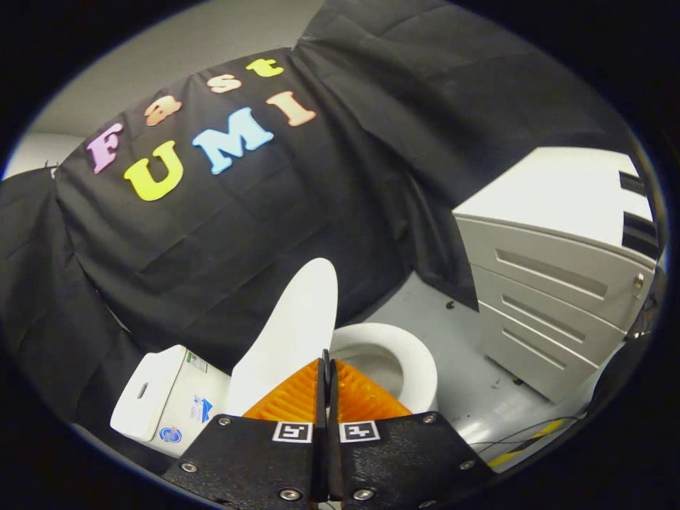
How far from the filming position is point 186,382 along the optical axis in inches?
12.72

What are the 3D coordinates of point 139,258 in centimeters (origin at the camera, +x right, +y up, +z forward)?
(-91.8, -0.7, 77.5)

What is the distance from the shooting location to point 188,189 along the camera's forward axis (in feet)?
2.850

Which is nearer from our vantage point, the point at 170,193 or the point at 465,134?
the point at 465,134

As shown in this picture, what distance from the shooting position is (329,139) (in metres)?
1.026

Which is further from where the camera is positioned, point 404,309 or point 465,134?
point 404,309

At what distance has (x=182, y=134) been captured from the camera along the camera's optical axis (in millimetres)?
810

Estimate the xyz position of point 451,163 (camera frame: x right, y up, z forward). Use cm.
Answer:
(44.6, 42.0, 78.5)

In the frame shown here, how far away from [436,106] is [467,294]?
88.1 cm

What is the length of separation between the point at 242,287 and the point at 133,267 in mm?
567

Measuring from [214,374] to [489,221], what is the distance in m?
0.643

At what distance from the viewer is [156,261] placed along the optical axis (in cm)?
81.9

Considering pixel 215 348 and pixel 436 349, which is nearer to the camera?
pixel 436 349

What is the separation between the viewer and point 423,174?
35.39 inches

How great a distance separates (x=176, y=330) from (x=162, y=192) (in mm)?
753

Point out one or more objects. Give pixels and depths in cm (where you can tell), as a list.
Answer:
- open toilet bowl (416, 361)
- pale floor (438, 319): 87.9 cm
- cistern (154, 397)
- grey drawer cabinet (543, 297)
- toilet lid (296, 326)
- yellow-and-black strip (526, 439)

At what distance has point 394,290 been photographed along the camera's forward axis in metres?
1.232

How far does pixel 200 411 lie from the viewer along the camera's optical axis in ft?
0.920
